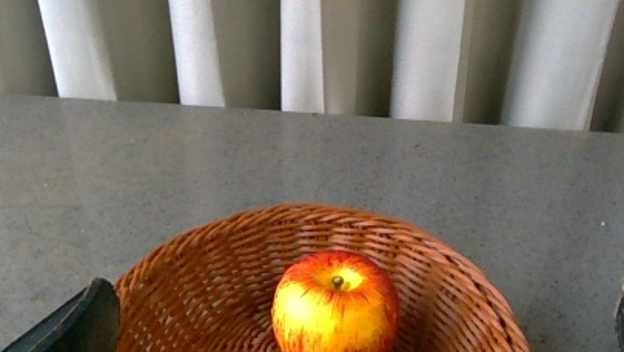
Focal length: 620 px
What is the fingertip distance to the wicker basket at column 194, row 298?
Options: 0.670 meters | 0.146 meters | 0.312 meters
0.312 meters
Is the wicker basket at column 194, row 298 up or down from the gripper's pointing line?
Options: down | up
down
